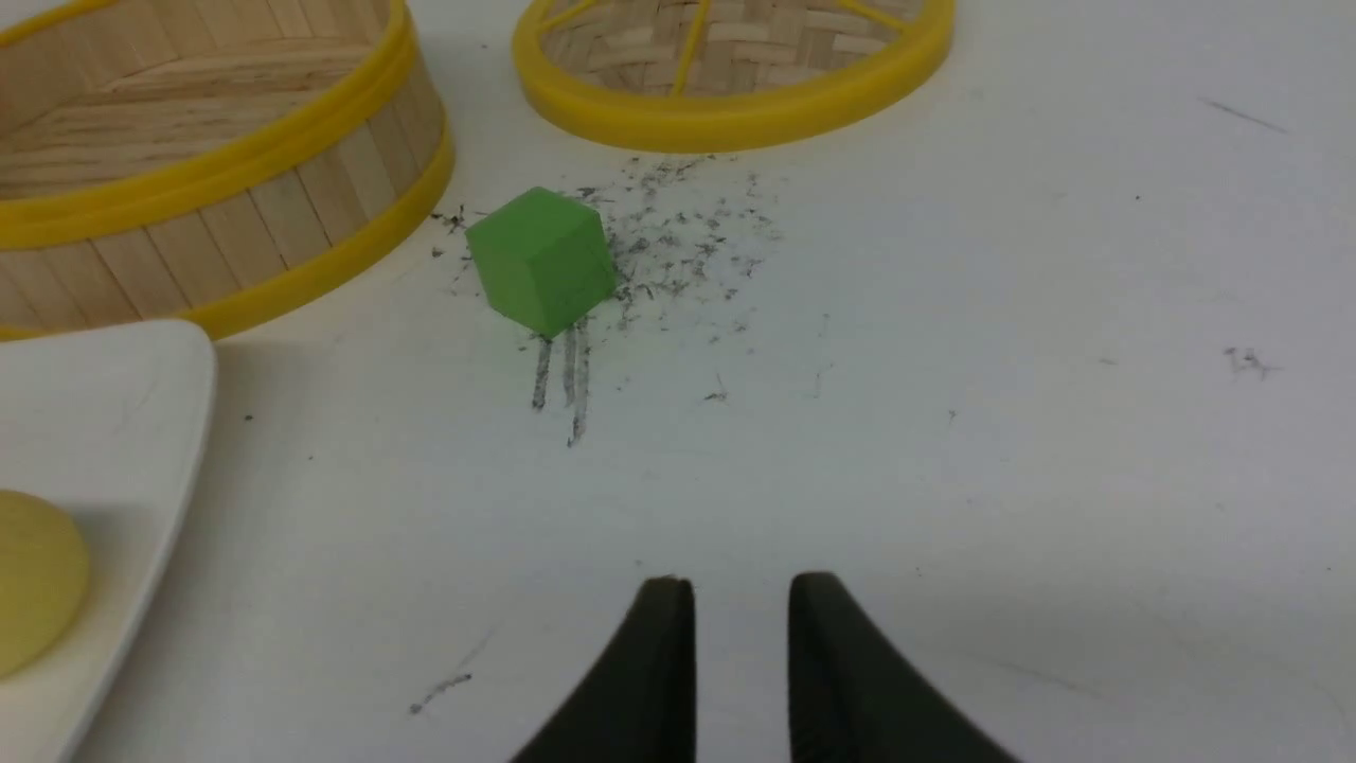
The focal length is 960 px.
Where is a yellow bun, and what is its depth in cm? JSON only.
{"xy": [45, 557], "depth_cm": 24.6}
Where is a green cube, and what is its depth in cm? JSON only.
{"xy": [538, 242], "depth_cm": 31.9}
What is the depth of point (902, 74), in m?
0.42
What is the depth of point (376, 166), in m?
0.37
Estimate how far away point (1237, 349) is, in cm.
29.0
